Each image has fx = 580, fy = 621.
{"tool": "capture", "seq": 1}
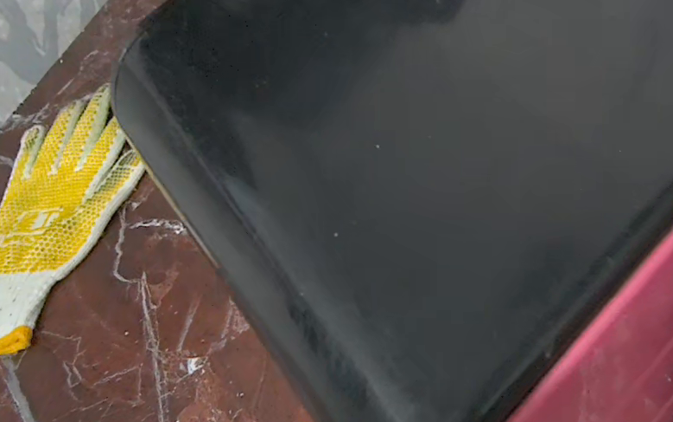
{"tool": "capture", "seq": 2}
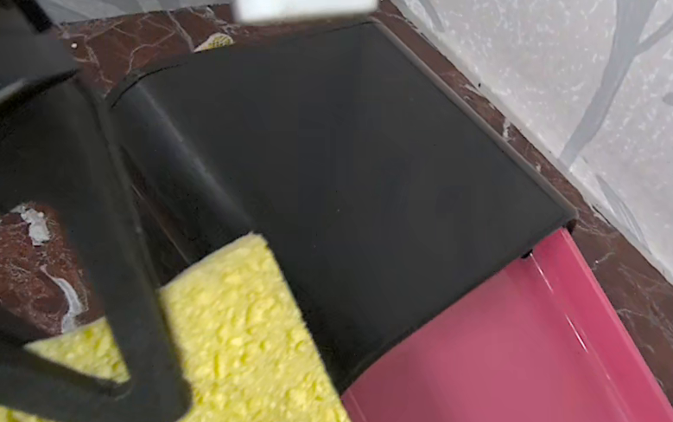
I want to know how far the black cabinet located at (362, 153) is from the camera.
31.5 cm

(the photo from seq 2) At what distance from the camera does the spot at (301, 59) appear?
35.4 cm

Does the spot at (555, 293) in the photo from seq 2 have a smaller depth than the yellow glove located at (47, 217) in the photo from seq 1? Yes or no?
yes

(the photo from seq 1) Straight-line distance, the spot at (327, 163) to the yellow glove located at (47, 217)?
42.8 cm

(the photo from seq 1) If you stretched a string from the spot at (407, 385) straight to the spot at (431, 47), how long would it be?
9.5 cm

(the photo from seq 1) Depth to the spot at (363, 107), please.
17.1 cm

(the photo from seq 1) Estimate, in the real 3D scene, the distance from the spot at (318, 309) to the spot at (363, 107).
5.7 cm

